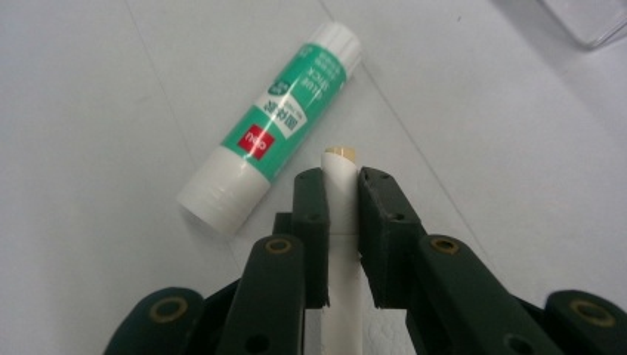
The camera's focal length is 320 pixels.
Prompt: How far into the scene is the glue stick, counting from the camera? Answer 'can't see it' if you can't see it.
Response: about 0.120 m

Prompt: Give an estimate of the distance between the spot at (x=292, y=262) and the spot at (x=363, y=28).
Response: about 0.139 m

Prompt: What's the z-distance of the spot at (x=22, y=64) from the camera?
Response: about 0.155 m

